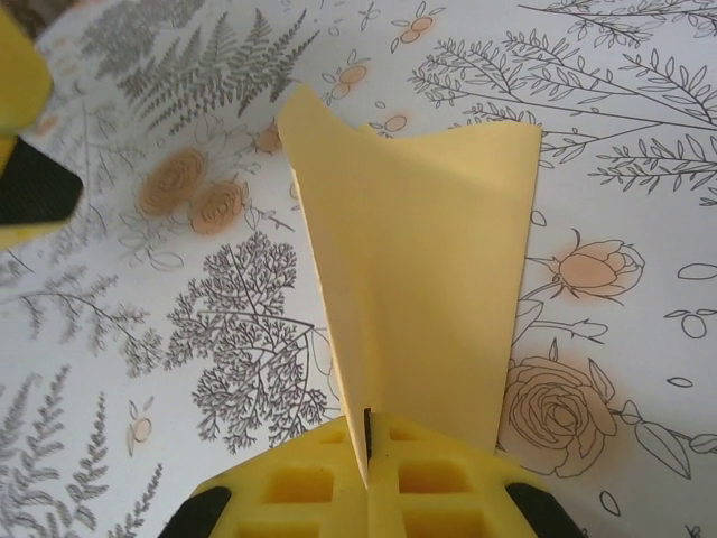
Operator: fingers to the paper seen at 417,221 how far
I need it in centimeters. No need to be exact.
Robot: 7 centimeters
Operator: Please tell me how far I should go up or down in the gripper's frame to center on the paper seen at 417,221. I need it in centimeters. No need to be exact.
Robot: up: 3 centimeters
